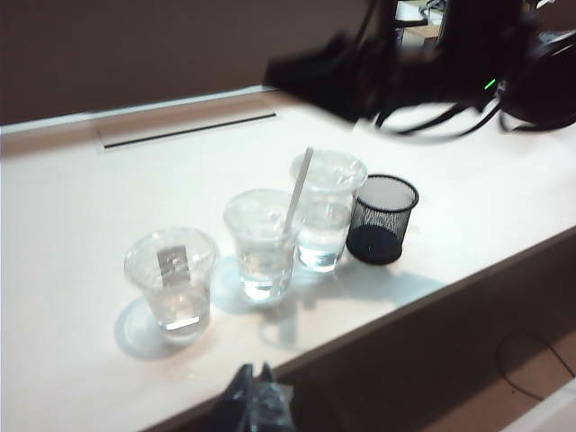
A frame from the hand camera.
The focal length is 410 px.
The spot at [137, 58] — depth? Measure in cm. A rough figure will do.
roughly 86 cm
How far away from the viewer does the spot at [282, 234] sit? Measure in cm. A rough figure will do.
roughly 45 cm
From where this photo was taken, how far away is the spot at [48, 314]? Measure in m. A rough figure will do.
roughly 0.50 m
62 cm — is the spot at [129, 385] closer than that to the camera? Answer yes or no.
yes
